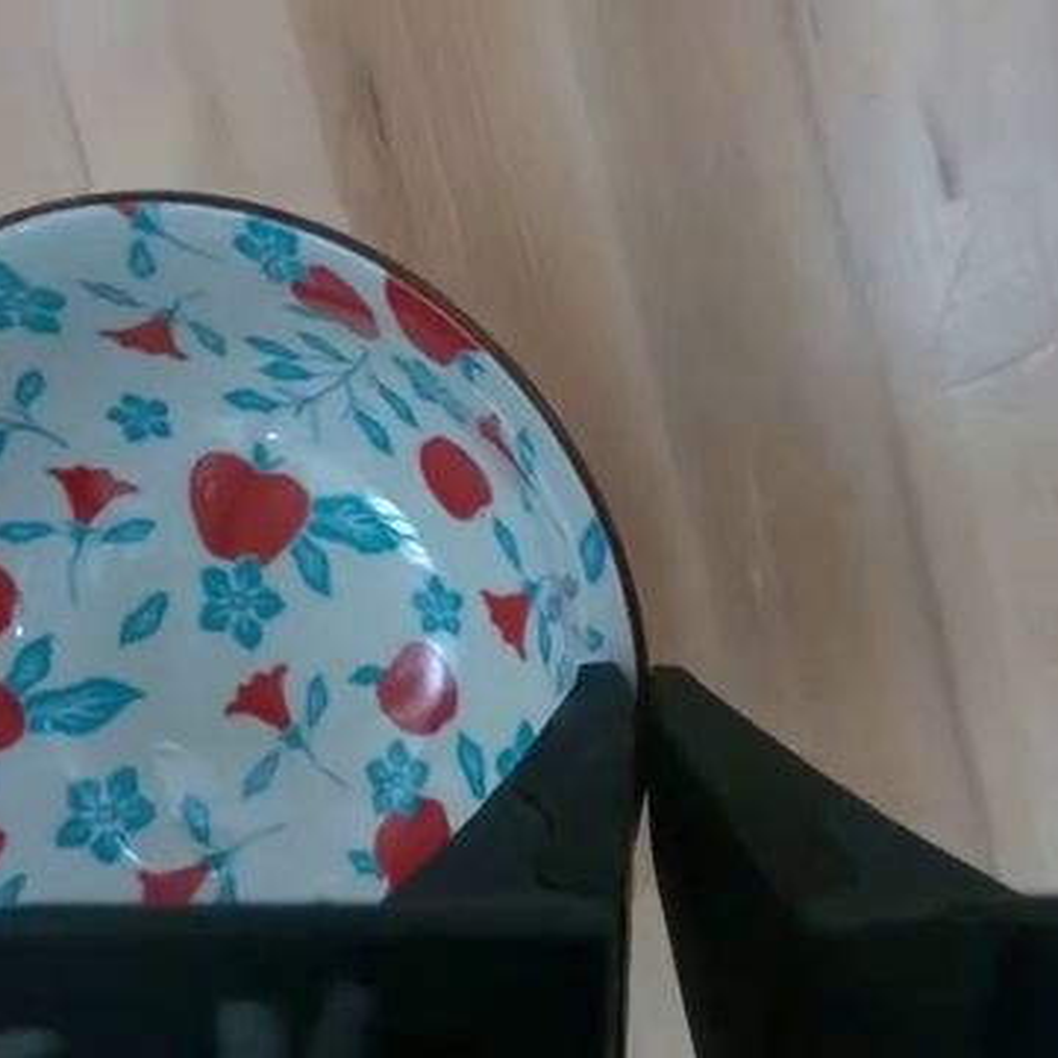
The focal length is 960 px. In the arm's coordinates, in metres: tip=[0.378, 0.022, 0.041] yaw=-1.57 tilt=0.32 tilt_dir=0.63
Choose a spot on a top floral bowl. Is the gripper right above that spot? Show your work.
Top floral bowl: at (183, 601)
Going straight down, the gripper lands at: (667, 614)
Gap right in the picture ~ -0.073 m
Gap up in the picture ~ 0.004 m
Picture right, in the arm's axes = (cos(yaw), sin(yaw)) = (cos(-1.57), sin(-1.57)) = (0.001, -1.000)
Picture up, in the arm's axes = (-sin(yaw), cos(yaw)) = (1.000, 0.001)
Move = gap right * picture right + gap up * picture up = -0.073 * (0.001, -1.000) + 0.004 * (1.000, 0.001) = (0.004, 0.073) m
New position = tip + move = (0.378, 0.022) + (0.004, 0.073) = (0.382, 0.095) m
Length of the move = sqrt(0.004**2 + 0.073**2) = 0.073 m
Lined up (within 0.02 m)? 0.073 >= 0.02, so no
